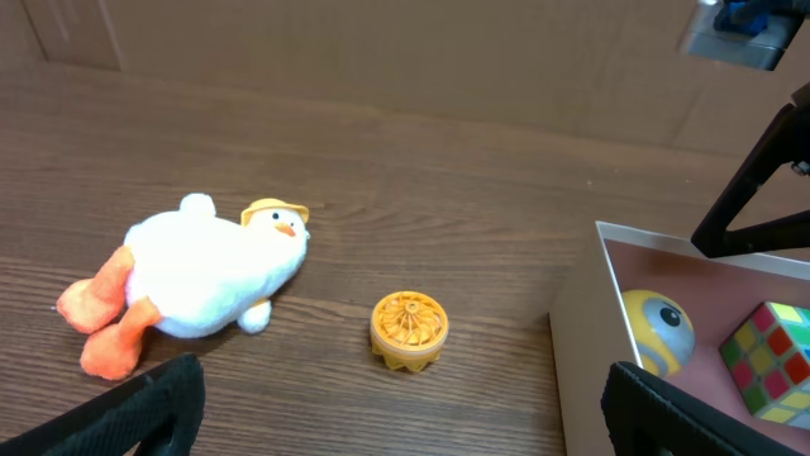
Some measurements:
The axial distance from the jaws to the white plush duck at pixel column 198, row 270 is 0.130 m.
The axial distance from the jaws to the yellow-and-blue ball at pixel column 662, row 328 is 0.128 m.
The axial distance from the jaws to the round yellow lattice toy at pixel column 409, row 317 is 0.150 m.
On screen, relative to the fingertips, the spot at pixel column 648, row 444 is lower.
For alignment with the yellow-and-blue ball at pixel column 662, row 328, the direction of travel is right.
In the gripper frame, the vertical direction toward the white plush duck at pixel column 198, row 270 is down.
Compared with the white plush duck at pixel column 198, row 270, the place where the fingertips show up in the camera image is lower.
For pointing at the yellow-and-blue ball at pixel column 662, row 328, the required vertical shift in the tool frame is down.
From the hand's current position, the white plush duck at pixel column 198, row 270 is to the left.
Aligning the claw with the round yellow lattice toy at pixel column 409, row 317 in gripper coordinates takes 0.002 m to the right and 0.101 m down.
